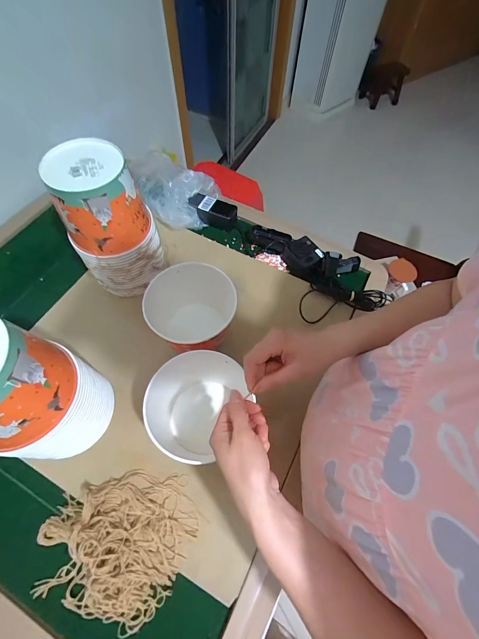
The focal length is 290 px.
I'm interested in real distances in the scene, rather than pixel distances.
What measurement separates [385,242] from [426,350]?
1044 millimetres

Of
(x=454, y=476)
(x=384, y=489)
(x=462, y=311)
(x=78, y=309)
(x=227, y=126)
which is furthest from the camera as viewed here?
(x=227, y=126)

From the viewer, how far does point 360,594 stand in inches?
9.82

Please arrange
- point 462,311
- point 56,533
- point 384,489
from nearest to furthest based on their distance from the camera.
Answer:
point 384,489 → point 462,311 → point 56,533

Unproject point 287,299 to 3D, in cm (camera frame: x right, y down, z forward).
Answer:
(11.5, -4.7, 69.4)

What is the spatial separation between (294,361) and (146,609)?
430 mm

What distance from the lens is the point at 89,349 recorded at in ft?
1.984

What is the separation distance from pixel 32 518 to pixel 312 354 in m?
0.527

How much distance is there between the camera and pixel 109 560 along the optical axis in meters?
0.413

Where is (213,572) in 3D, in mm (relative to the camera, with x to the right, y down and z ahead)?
(-40, 390, 446)

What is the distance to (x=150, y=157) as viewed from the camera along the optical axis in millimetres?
835

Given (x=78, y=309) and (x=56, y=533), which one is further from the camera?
(x=78, y=309)

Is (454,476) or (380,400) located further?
(380,400)

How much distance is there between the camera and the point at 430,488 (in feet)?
0.677

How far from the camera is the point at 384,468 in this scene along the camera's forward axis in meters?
0.249

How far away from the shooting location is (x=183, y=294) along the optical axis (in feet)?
1.968

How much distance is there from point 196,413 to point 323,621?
0.348m

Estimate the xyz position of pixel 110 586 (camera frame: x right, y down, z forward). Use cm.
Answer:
(-18.3, 38.1, 41.3)

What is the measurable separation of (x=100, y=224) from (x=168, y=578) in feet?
1.840

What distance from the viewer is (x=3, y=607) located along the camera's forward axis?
41.3cm

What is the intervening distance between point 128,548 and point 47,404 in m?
0.249

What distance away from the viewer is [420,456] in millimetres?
225

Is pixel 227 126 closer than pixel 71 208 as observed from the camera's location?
No
